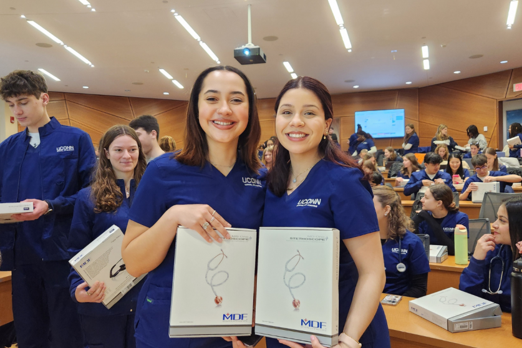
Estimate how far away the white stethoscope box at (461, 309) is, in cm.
154.7
